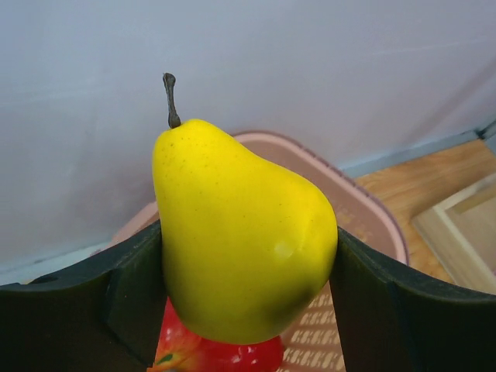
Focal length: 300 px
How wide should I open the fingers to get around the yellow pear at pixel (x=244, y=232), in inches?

Approximately 2.7 inches.

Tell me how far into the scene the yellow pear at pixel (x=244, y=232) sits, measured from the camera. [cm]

The yellow pear at pixel (x=244, y=232) sits about 10.0 centimeters away.

